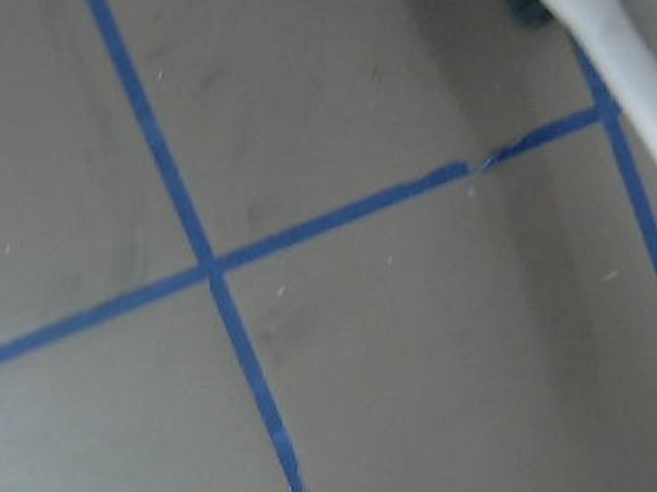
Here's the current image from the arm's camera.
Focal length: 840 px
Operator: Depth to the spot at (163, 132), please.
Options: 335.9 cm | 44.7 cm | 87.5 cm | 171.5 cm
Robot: 44.7 cm
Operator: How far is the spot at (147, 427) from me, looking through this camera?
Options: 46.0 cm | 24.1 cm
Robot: 46.0 cm
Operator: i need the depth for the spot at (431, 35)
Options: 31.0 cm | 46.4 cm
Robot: 46.4 cm
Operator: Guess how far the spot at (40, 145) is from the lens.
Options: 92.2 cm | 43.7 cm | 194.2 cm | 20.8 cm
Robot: 43.7 cm
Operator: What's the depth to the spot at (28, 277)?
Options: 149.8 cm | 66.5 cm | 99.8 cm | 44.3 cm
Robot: 44.3 cm
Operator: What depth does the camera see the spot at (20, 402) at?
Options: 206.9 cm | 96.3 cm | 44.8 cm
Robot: 44.8 cm
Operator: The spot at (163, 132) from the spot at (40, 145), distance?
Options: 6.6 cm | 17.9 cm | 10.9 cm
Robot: 6.6 cm
